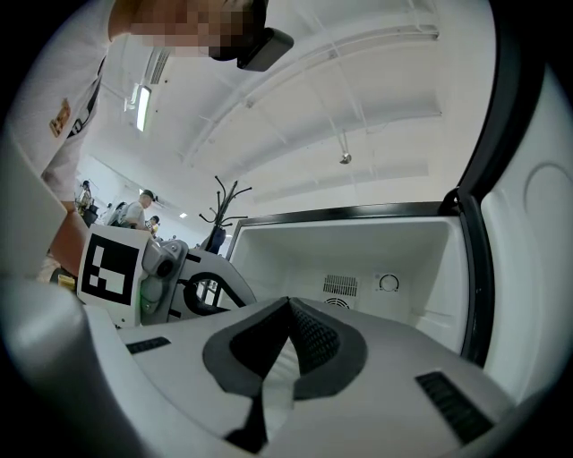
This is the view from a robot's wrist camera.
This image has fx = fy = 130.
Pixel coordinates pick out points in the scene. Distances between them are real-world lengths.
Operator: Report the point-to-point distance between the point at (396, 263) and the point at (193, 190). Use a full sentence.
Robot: The distance separating the point at (396, 263) and the point at (193, 190) is roughly 6.44 m.
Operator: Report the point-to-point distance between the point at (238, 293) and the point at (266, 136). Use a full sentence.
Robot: The distance separating the point at (238, 293) and the point at (266, 136) is roughly 3.83 m.
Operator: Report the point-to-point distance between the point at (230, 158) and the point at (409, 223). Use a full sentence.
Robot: The distance separating the point at (230, 158) and the point at (409, 223) is roughly 4.72 m.
